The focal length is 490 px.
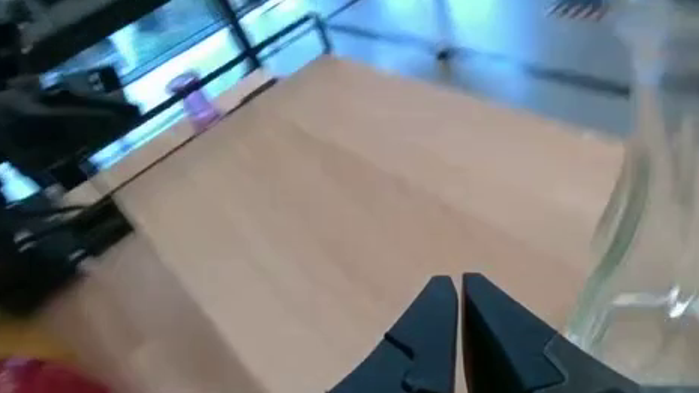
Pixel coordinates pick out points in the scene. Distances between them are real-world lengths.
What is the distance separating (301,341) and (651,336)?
5.36 inches

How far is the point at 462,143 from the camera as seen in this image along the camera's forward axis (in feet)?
0.883

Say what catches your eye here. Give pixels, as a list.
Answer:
- clear vase (693, 166)

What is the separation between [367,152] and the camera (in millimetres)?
295

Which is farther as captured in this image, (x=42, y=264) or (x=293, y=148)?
(x=42, y=264)

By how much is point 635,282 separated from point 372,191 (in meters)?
0.139

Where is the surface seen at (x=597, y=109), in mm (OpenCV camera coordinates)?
(935, -330, 1745)

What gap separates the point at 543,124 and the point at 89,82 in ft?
1.192

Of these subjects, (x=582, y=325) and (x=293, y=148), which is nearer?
(x=582, y=325)

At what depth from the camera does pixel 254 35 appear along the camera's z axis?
337.0 cm

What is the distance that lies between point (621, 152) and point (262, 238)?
0.619ft

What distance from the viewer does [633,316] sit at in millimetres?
159

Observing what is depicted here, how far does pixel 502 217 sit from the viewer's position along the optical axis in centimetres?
22.0

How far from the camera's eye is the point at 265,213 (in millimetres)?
286

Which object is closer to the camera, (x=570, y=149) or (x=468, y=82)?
(x=570, y=149)

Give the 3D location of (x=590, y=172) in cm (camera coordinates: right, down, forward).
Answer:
(11.5, -1.2, 22.0)

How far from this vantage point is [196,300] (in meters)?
0.255

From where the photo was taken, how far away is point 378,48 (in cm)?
270.1
